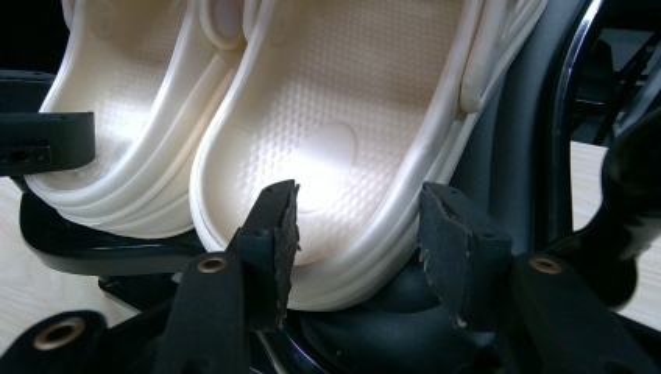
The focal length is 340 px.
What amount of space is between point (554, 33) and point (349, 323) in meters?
0.172

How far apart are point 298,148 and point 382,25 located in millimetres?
59

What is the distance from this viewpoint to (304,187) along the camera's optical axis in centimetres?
12.8

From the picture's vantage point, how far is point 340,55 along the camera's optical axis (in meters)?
0.136

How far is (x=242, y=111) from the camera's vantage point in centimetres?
12.9

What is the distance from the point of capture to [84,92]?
0.167 m

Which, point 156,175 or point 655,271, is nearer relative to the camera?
point 156,175

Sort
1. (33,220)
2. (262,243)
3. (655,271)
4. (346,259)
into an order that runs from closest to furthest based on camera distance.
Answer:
1. (262,243)
2. (346,259)
3. (33,220)
4. (655,271)

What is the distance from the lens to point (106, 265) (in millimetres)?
164

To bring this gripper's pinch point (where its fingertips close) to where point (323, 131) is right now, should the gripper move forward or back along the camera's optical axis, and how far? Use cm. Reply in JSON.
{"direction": "forward", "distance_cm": 2.0}

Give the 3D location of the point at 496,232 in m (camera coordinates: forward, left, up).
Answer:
(0.069, -0.034, -0.010)

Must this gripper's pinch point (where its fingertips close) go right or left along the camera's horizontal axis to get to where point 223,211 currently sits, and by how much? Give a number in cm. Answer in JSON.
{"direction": "left", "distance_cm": 4.6}

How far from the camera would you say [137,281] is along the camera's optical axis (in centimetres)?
25.8

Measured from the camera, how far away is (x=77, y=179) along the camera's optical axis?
0.143 metres

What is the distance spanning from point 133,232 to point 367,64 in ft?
0.403

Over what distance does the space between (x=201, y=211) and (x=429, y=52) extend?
102 mm

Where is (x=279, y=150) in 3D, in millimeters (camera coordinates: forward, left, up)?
(132, 20, 14)

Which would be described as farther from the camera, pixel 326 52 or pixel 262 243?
pixel 326 52

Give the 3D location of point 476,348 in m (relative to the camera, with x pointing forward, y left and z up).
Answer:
(0.113, -0.049, -0.054)

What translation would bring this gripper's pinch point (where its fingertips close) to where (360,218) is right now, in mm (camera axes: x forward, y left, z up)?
(5, -2, -5)

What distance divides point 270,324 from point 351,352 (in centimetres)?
6.5

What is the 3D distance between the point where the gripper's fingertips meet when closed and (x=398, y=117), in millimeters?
40

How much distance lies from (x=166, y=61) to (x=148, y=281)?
0.170m

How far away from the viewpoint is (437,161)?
0.351 feet

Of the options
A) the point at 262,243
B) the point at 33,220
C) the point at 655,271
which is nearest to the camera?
the point at 262,243

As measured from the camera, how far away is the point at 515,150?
15.3 centimetres

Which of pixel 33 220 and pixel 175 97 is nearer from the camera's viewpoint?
pixel 175 97
